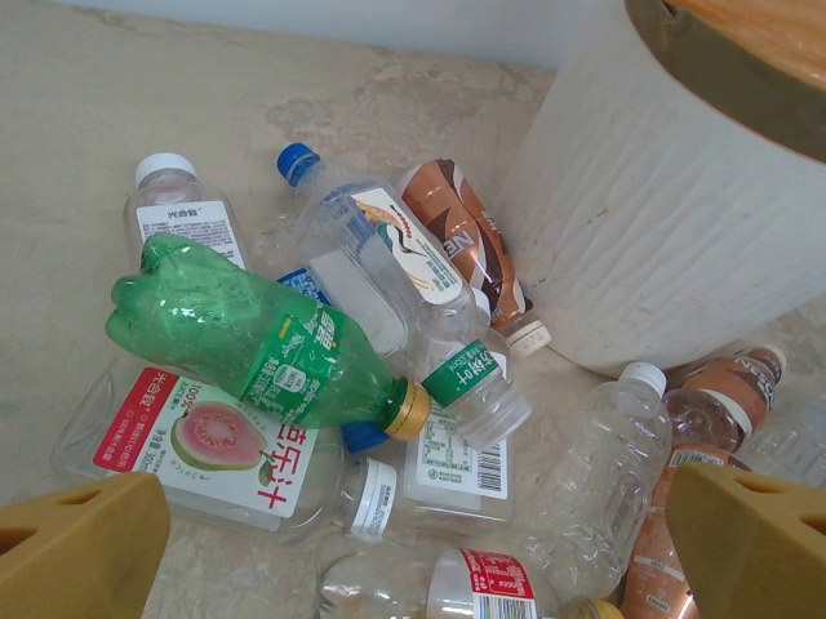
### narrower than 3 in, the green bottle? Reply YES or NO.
YES

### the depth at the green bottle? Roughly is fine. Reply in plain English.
It's 9 in away.

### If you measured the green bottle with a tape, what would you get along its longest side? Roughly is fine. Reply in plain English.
6 in end to end.

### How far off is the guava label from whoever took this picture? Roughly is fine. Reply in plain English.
Approximately 9 in.

